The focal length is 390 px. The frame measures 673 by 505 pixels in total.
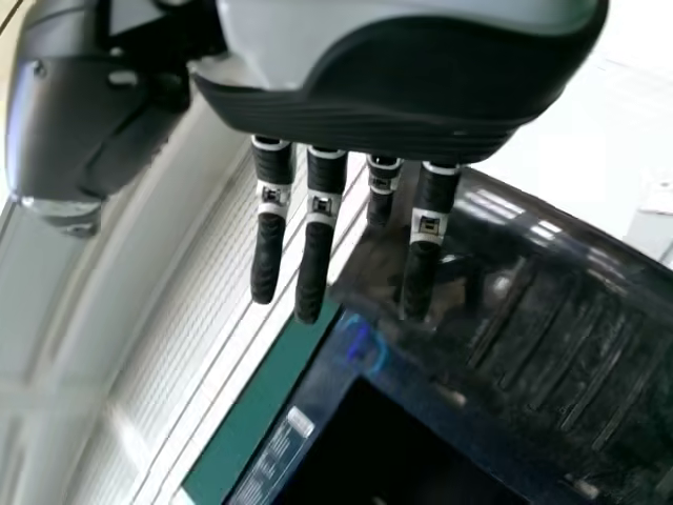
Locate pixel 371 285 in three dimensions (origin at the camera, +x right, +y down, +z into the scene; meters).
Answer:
(0.010, 0.030, 0.197)

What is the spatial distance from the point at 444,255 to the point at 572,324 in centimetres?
6.8

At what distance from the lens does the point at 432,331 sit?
178mm

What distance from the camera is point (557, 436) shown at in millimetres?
137

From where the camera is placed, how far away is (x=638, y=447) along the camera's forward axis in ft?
0.382

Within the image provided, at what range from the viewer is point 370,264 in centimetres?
19.9

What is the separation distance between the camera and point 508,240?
167mm

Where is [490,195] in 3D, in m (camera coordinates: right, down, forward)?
(0.065, -0.016, 0.174)

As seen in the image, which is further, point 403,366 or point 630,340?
point 403,366

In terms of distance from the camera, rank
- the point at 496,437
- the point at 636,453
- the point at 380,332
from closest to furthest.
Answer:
the point at 636,453 → the point at 496,437 → the point at 380,332

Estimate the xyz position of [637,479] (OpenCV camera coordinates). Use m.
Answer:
(0.124, 0.109, 0.113)

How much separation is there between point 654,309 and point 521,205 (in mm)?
77

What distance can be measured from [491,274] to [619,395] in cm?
8.0

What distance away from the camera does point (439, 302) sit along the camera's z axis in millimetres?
179

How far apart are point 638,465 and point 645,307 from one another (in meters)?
0.070

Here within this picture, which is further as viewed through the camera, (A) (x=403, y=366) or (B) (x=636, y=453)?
(A) (x=403, y=366)

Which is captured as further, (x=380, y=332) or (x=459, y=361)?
(x=380, y=332)

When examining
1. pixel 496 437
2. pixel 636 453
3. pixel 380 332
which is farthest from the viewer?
pixel 380 332

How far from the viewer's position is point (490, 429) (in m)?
0.172

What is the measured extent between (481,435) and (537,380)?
50mm

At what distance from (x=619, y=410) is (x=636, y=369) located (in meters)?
0.019

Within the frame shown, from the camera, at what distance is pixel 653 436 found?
11.4 centimetres

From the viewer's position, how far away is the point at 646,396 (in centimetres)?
12.1
